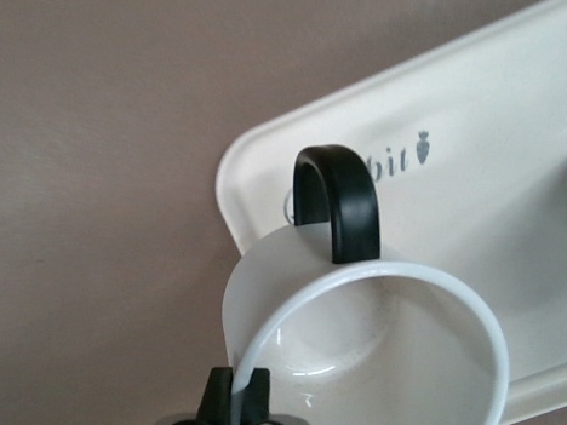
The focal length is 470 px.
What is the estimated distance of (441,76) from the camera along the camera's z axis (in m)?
0.245

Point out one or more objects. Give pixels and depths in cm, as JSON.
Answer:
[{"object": "cup", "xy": [385, 362], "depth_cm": 20.8}]

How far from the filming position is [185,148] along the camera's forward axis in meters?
0.255

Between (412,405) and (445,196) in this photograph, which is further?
(445,196)

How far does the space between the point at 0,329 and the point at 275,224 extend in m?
0.182

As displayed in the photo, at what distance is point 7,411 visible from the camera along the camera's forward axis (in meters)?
0.290

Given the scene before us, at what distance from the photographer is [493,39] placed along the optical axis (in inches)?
9.52

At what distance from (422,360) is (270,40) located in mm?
169

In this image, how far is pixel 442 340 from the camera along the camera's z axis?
0.606 feet

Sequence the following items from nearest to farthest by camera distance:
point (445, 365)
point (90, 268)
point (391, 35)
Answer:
point (445, 365) → point (391, 35) → point (90, 268)

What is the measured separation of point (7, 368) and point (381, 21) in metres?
0.298

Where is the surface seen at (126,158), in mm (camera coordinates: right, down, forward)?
(-86, -30, 255)

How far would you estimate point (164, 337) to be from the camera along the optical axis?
279mm

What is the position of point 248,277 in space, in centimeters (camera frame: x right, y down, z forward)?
(-1.3, 2.5, 17.6)

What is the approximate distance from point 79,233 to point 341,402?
0.171 meters

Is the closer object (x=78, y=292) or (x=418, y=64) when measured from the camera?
(x=418, y=64)

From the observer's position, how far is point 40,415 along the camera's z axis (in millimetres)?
291

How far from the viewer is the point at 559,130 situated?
252 millimetres
